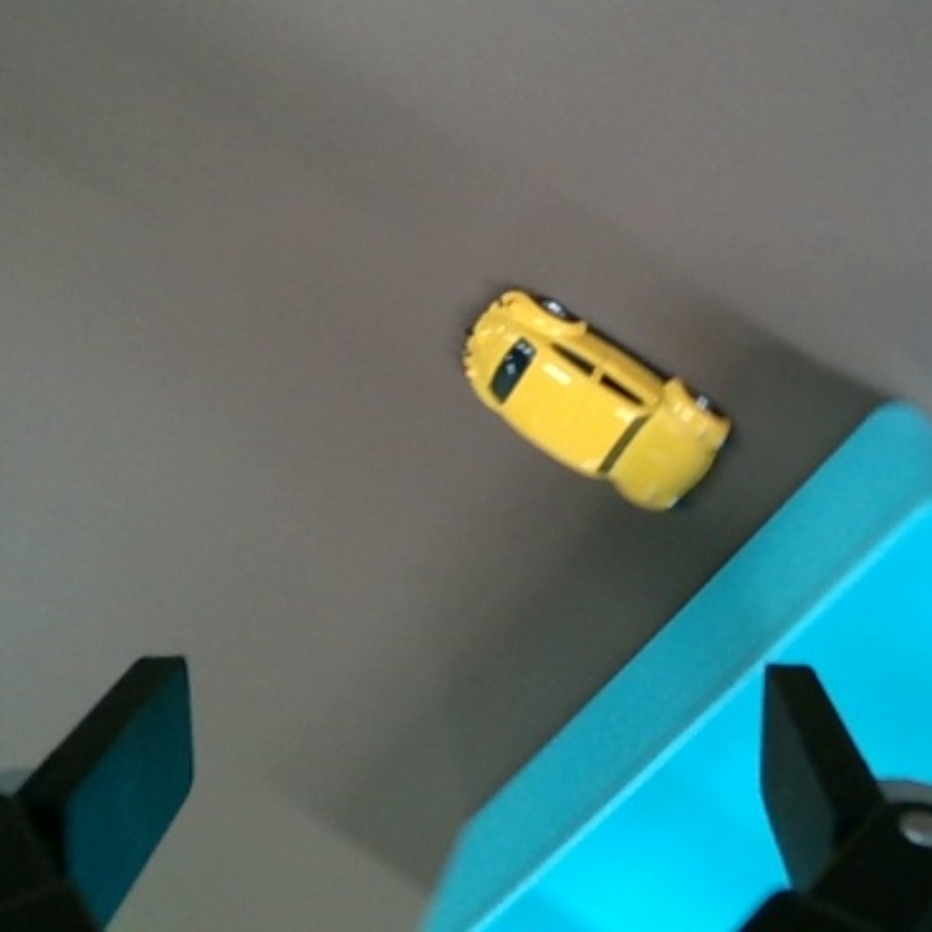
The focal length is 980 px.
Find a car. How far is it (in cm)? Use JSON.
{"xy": [599, 402], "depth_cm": 36.4}
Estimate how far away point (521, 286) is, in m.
0.385
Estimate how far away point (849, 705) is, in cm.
42.0
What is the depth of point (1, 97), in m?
0.391
